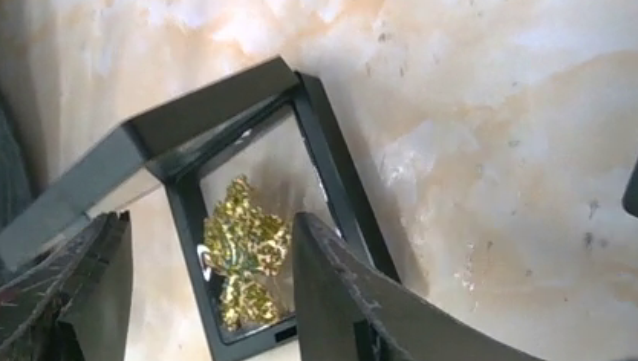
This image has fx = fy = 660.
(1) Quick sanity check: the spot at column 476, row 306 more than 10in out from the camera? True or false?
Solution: false
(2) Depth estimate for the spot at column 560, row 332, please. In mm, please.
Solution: Maybe 156mm.
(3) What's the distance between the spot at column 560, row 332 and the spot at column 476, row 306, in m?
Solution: Roughly 0.02m in a straight line.
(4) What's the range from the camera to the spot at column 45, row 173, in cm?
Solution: The camera is 30cm from the spot at column 45, row 173.
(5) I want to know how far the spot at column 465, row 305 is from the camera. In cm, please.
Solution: Somewhere near 17cm.
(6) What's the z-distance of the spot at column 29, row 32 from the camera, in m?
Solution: Somewhere near 0.31m.
